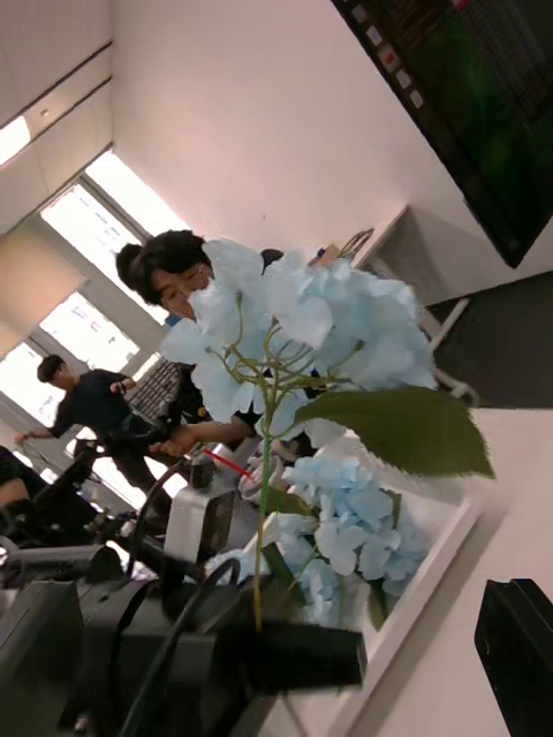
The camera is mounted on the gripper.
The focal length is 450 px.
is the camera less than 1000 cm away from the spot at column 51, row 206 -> yes
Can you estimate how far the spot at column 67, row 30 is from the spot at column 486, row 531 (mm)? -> 3508 mm
